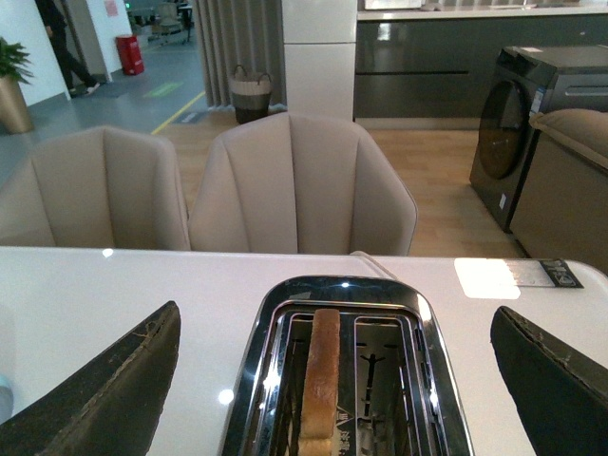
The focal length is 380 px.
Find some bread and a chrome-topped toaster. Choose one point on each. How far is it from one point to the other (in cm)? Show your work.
Bread: pixel (320, 376), depth: about 20.9 cm
Chrome-topped toaster: pixel (345, 295), depth: about 32.4 cm
Offset across the image: about 3.7 cm
Depth offset = 32.4 - 20.9 = 11.5 cm
Total distance = sqrt(offset across the image^2 + depth offset^2) = sqrt(3.7^2 + 11.5^2) = 12.1 cm
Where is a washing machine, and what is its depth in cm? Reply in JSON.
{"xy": [532, 134], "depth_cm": 172.3}
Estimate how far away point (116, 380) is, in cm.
7.0
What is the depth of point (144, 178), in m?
0.808
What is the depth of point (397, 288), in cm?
33.0
